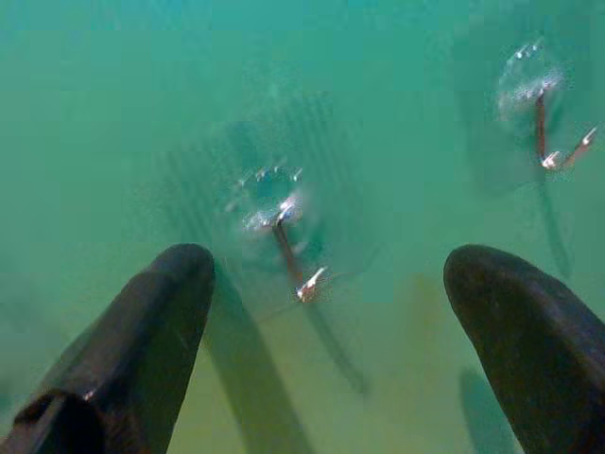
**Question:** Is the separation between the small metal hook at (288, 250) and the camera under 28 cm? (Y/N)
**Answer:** Y

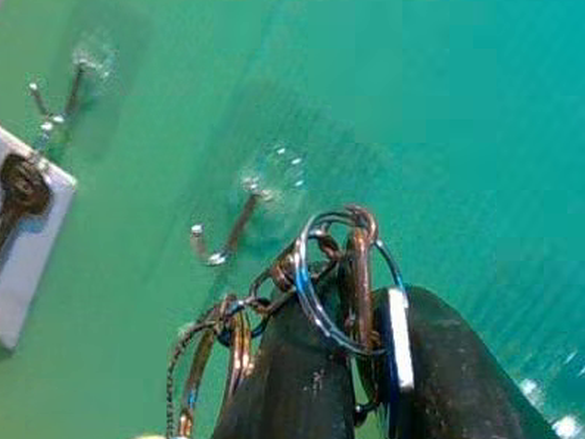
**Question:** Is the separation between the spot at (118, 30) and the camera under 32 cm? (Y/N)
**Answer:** Y

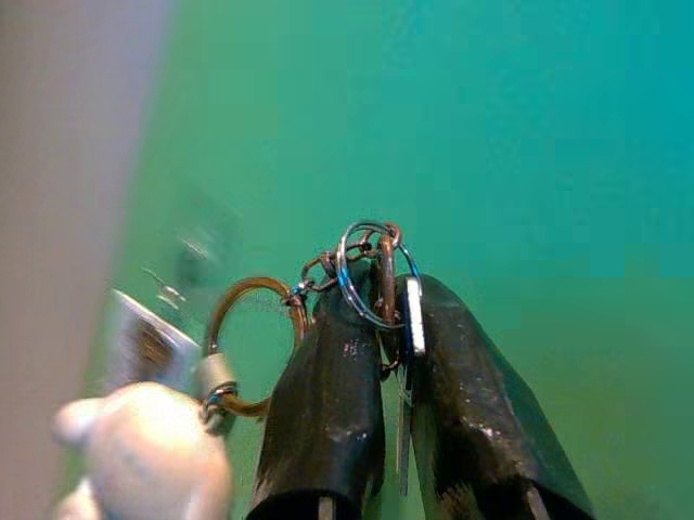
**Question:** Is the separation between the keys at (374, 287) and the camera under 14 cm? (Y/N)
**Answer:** Y

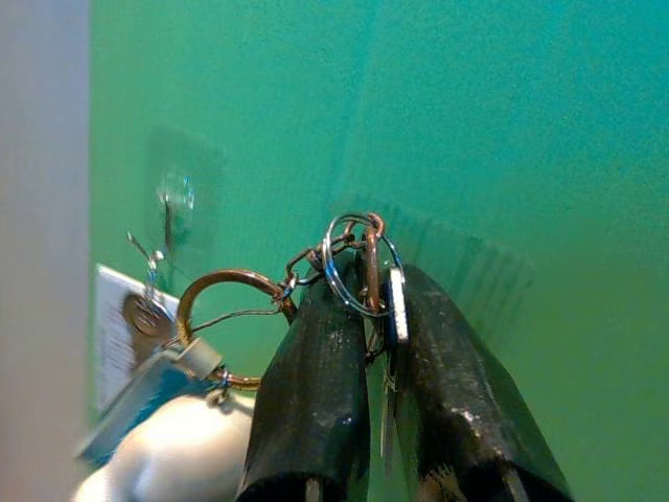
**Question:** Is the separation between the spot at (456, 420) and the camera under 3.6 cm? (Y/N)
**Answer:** N

